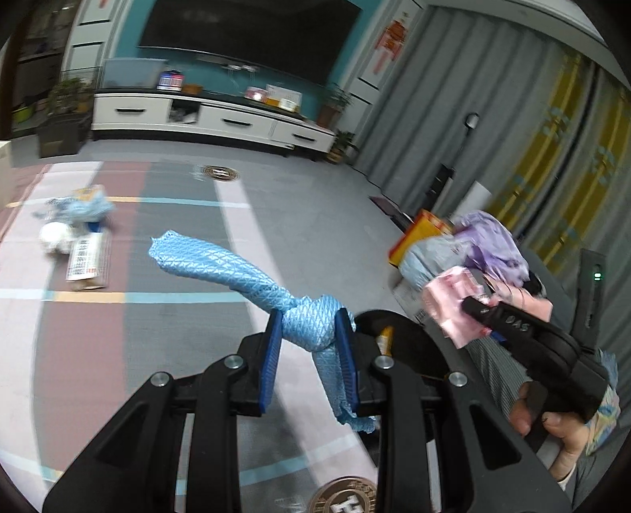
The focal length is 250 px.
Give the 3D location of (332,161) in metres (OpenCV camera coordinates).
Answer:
(0.185, -0.996, 2.442)

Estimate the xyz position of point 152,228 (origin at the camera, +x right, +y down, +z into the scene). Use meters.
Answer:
(-0.246, -0.042, 0.310)

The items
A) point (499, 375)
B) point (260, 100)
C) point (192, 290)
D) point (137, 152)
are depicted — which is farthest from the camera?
point (260, 100)

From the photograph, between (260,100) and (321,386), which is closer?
(321,386)

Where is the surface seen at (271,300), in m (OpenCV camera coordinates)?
(-0.024, 0.024, 0.128)

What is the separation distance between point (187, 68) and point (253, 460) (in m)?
2.167

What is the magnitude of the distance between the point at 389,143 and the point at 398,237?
117.8 cm

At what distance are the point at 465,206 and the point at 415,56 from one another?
1776 millimetres

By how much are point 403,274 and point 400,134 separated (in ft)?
5.767

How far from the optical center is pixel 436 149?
6.102ft

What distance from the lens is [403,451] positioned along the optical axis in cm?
4.2

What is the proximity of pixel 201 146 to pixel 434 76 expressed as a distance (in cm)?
223.3

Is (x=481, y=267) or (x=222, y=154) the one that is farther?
(x=222, y=154)

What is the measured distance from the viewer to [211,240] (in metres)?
0.350

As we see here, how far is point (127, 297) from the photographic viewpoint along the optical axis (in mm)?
220

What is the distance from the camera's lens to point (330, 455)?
19.0 centimetres

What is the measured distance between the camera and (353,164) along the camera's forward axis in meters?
2.701

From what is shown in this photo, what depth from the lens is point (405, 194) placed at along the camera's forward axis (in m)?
2.203

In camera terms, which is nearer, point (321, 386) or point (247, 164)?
point (321, 386)

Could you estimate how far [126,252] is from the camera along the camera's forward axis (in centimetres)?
25.9

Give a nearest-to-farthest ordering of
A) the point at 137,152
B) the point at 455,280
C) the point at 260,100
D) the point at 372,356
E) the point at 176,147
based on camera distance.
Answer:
the point at 372,356
the point at 455,280
the point at 137,152
the point at 176,147
the point at 260,100

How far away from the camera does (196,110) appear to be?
1.417 metres

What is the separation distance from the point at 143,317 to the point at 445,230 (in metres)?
1.442
